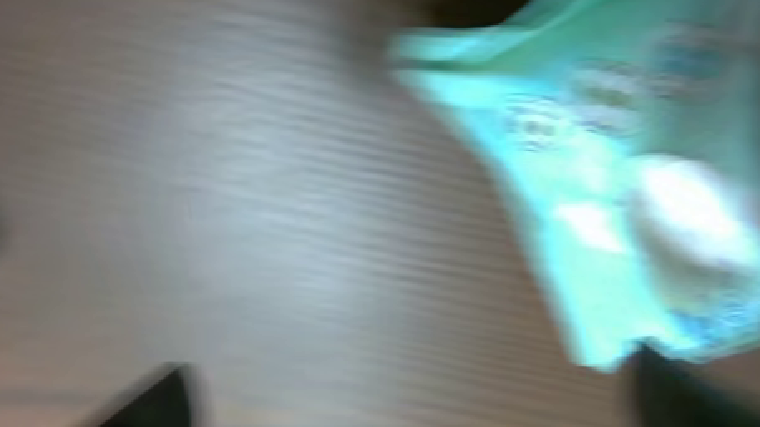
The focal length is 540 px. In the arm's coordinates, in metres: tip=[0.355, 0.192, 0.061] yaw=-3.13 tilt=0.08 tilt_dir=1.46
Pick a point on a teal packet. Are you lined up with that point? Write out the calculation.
Teal packet: pixel (647, 185)
Where the gripper would land: (398, 200)
Offset right in the picture ≈ 0.057 m
Offset up in the picture ≈ 0.020 m
Picture right, in the arm's axes = (cos(yaw), sin(yaw)) = (cos(-3.13), sin(-3.13)) = (-1.000, -0.012)
Picture up, in the arm's axes = (-sin(yaw), cos(yaw)) = (0.012, -1.000)
Move = offset right * picture right + offset up * picture up = 0.057 * (-1.000, -0.012) + 0.020 * (0.012, -1.000) = (-0.057, -0.021) m
Goal = tip + move = (0.355, 0.192) + (-0.057, -0.021) = (0.298, 0.171) m
Length of the move = sqrt((-0.057)^2 + (-0.021)^2) = 0.061 m
Lined up (within 0.02 m)? 0.061 >= 0.02, so no
